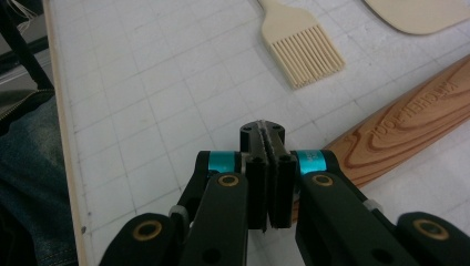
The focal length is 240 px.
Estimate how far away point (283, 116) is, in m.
0.12
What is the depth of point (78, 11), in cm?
18.7
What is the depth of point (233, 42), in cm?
14.8
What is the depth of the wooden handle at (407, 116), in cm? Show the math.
Real size ≈ 2.2 cm
Edges: (396, 100), (426, 146)
Apparent size = sqrt((426 - 396)^2 + (146 - 100)^2) = 55 px
Depth = focal length * real size / apparent size = 240 * 2.2 / 55 = 9.6 cm
